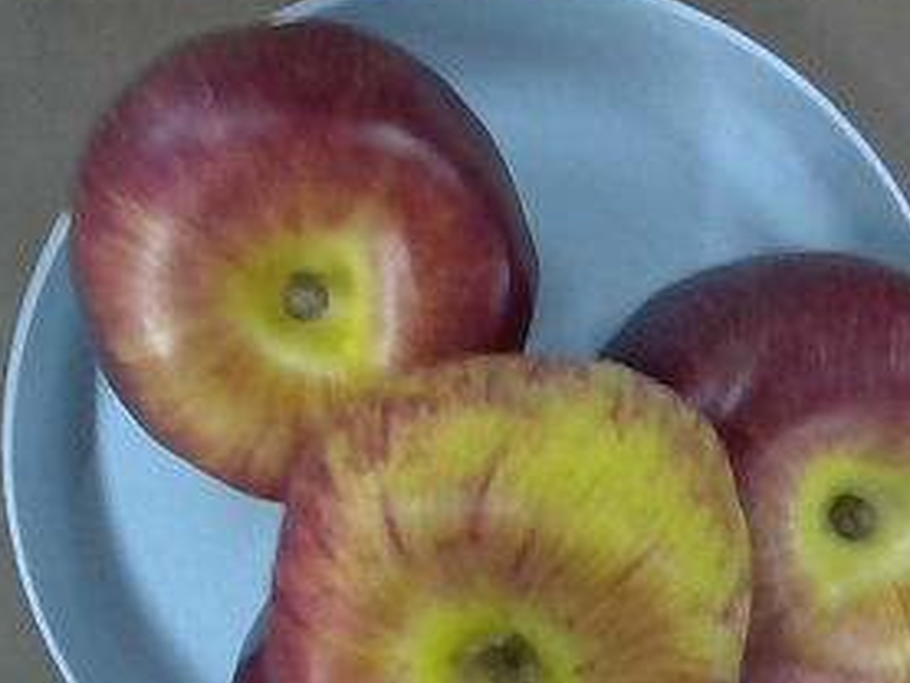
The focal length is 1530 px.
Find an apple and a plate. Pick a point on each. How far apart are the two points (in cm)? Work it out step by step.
Apple: pixel (300, 228), depth ≈ 22.6 cm
Plate: pixel (665, 146), depth ≈ 29.1 cm
Offset across the image ≈ 6.8 cm
Depth offset = 29.1 - 22.6 = 6.5 cm
Distance = √(offset across the image² + depth offset²) = √(6.8² + 6.5²) = 9.4 cm
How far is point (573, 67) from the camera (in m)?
0.282
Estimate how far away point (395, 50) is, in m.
0.243
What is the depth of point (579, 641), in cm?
17.9
